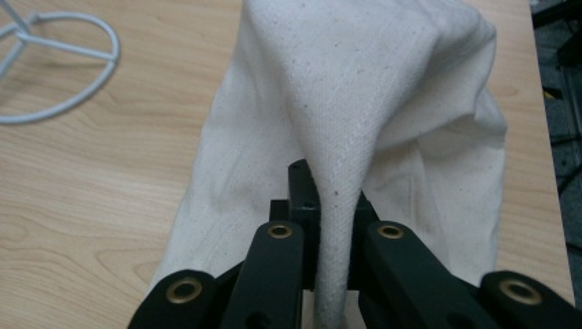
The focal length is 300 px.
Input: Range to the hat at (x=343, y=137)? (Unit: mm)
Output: 84
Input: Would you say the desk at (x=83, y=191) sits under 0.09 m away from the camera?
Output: no
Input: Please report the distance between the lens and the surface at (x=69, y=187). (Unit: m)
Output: 0.213
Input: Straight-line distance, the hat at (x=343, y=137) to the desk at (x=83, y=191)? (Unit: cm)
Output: 21.0
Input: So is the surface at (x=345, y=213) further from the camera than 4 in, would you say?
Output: no
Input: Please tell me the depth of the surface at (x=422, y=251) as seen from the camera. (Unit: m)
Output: 0.066
